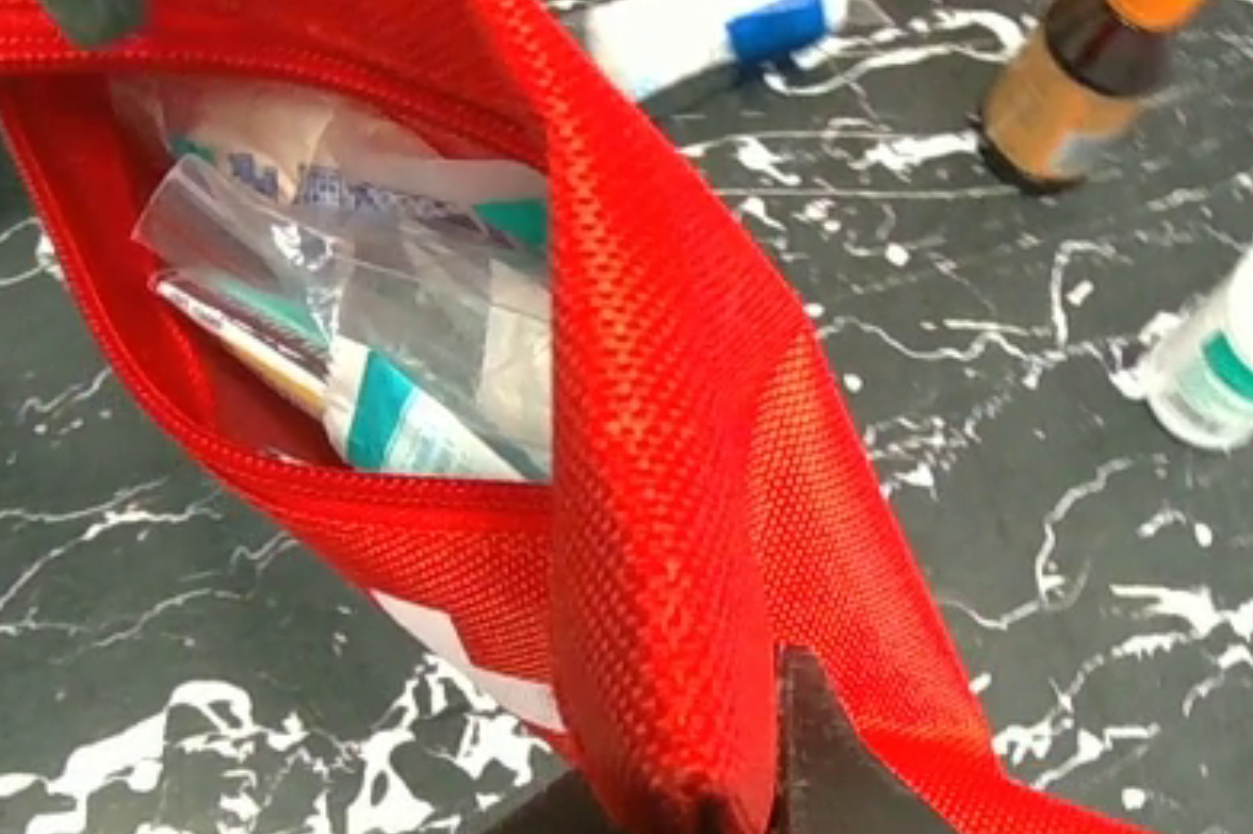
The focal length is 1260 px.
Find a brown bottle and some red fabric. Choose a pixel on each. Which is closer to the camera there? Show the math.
Brown bottle: at (1091, 65), depth ≈ 37.0 cm
Red fabric: at (714, 528), depth ≈ 9.1 cm
Comparison: 9.1 < 37.0
Closer: red fabric
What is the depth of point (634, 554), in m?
0.087
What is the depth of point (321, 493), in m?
0.140
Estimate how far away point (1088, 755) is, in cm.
38.5
